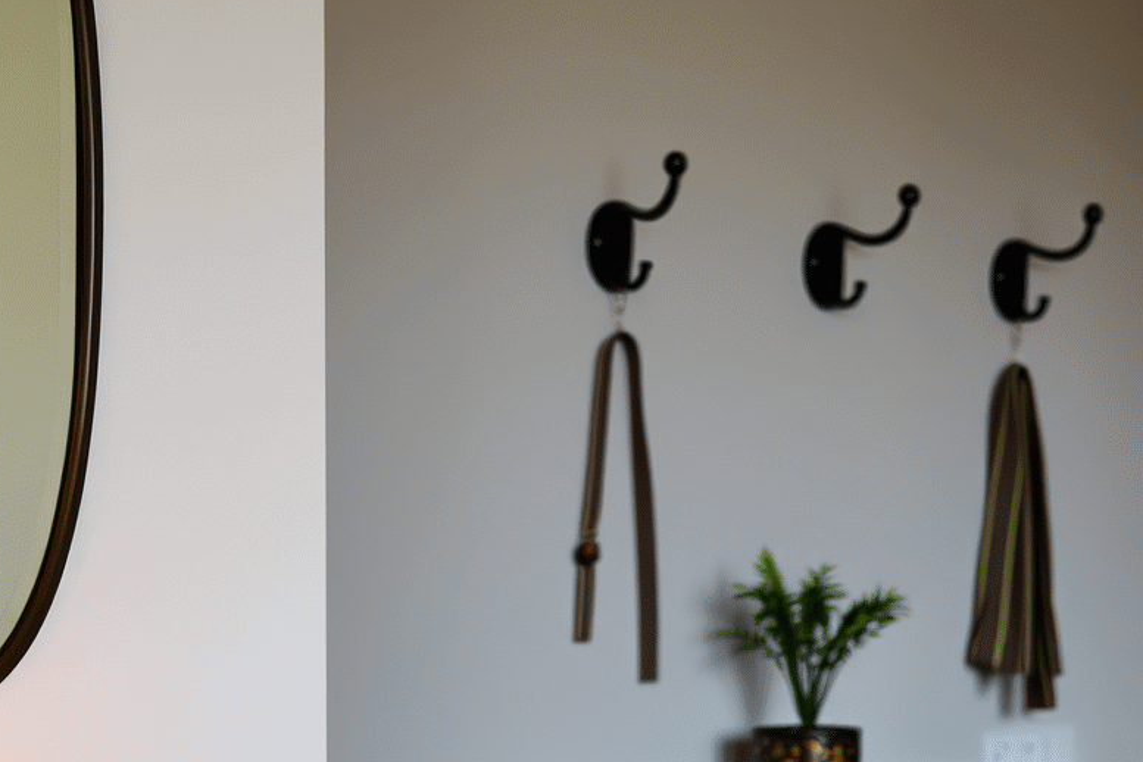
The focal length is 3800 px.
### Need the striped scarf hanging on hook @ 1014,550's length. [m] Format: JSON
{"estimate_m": 0.32}

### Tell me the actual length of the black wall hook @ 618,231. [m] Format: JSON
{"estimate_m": 0.12}

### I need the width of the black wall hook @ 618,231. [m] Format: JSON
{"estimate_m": 0.06}

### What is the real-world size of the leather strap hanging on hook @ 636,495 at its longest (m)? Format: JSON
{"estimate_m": 0.30}

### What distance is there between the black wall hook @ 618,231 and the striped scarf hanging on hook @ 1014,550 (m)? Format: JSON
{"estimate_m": 0.62}

